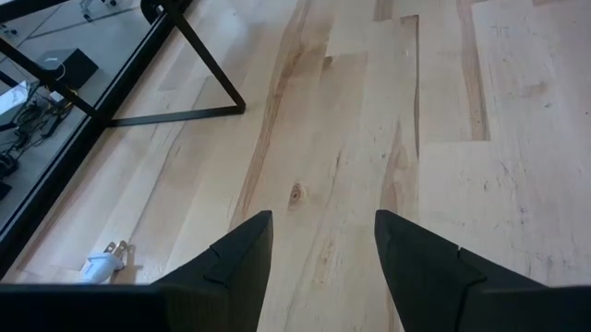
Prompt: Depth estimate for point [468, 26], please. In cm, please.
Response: Approx. 25.3cm

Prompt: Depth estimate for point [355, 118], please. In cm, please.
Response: Approx. 23.9cm

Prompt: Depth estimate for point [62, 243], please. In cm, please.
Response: Approx. 27.5cm

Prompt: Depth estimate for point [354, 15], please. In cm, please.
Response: Approx. 31.9cm

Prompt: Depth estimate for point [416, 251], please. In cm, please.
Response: Approx. 7.7cm

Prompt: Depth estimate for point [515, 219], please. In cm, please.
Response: Approx. 16.1cm

